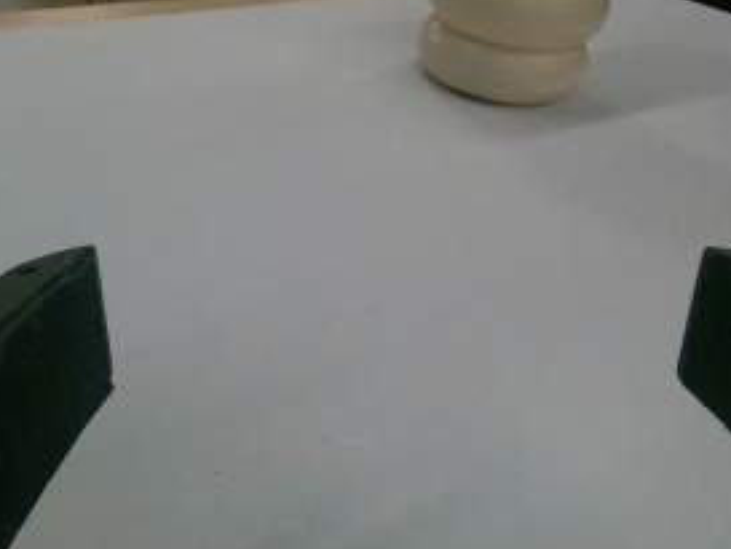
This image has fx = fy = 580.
depth of the spot at x=180, y=368
[cm] ~17 centimetres
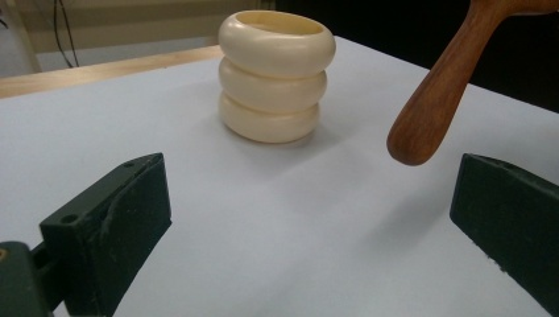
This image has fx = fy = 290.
depth of the handle @ x=439, y=93
[cm] ~16 centimetres
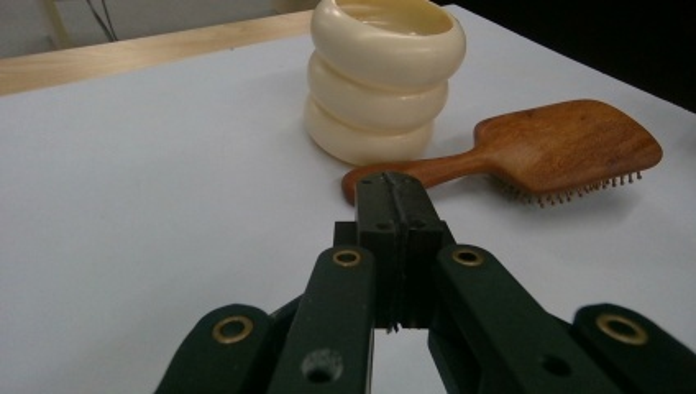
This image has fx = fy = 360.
depth of the cup @ x=383, y=77
[cm] ~21 centimetres
